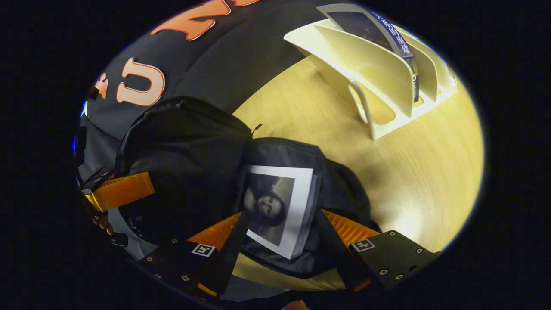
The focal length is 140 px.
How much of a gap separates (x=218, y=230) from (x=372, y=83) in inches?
15.32

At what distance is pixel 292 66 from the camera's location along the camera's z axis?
44.1 cm

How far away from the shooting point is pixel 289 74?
0.433m

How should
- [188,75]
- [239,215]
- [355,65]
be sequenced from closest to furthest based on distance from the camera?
[239,215] < [355,65] < [188,75]

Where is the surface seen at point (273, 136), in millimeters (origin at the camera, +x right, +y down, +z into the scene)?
(-9, -70, 370)

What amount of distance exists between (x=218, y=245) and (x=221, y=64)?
1.895 feet

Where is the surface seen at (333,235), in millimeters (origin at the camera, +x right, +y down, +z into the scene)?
(46, 70, 89)

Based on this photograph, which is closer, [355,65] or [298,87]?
[355,65]

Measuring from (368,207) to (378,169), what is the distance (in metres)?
0.069

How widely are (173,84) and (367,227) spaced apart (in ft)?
2.306

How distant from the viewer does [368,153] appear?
0.636 feet

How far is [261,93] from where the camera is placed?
1.711 feet

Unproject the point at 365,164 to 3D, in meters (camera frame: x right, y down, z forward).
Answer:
(0.145, 0.011, 0.193)

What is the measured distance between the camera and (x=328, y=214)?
0.412ft

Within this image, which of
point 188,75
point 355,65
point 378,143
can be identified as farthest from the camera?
point 188,75

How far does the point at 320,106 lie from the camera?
0.962 ft

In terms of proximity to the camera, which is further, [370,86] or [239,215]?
[370,86]

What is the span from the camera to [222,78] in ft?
1.423

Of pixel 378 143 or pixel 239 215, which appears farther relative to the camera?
pixel 378 143

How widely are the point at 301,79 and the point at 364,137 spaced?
31.3 cm

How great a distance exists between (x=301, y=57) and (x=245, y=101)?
1.171 feet

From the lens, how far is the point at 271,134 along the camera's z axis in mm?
380

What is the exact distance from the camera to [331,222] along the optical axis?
10.9 cm
